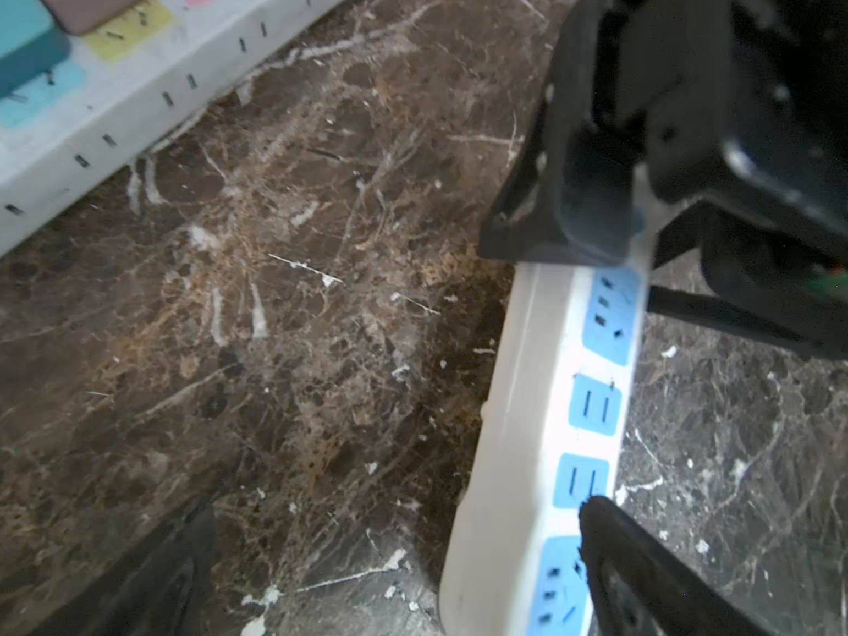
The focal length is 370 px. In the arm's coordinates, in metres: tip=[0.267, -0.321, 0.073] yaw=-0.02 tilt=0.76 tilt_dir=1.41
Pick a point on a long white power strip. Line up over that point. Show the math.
Long white power strip: pixel (515, 589)
Where the gripper would land: (374, 482)
Error right in the image ~ 0.037 m
Error up in the image ~ -0.022 m
Image right, in the arm's axes = (cos(yaw), sin(yaw)) = (cos(-0.02), sin(-0.02)) = (1.000, -0.020)
Image up, in the arm's axes = (-sin(yaw), cos(yaw)) = (0.020, 1.000)
Move = error right * image right + error up * image up = 0.037 * (1.000, -0.020) + (-0.022) * (0.020, 1.000) = (0.037, -0.023) m
Target = tip + move = (0.267, -0.321) + (0.037, -0.023) = (0.304, -0.344) m
Distance to move = sqrt(0.037**2 + (-0.023)**2) = 0.044 m
Lined up before moving (within 0.02 m)? 0.044 >= 0.02, so no
